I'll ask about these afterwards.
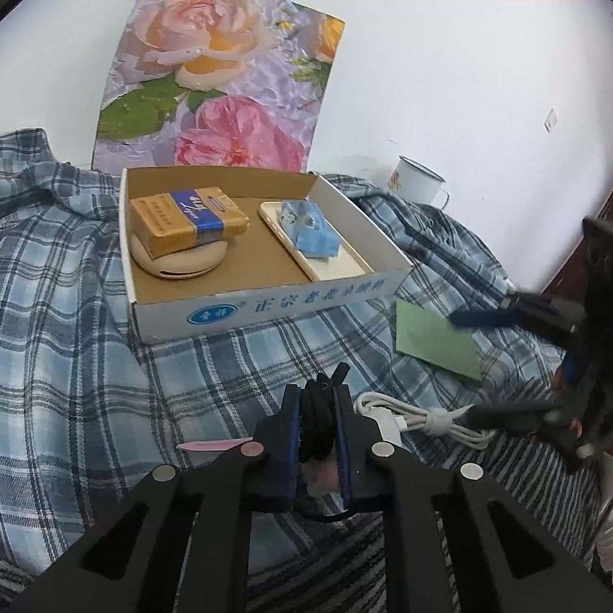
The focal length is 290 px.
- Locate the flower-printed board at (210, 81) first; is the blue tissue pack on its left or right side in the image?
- Right
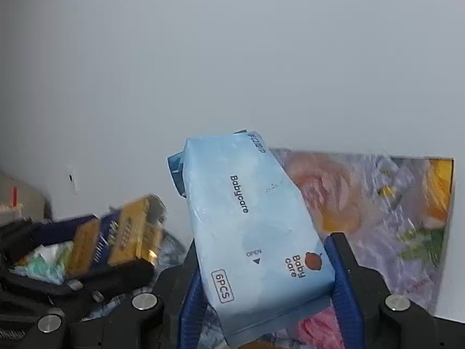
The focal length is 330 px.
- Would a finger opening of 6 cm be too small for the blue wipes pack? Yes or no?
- No
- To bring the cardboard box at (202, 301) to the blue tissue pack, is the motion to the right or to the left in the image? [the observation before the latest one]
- Right
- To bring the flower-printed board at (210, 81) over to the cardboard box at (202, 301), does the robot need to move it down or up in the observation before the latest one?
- Down
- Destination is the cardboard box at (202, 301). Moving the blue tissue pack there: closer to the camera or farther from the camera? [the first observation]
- Closer
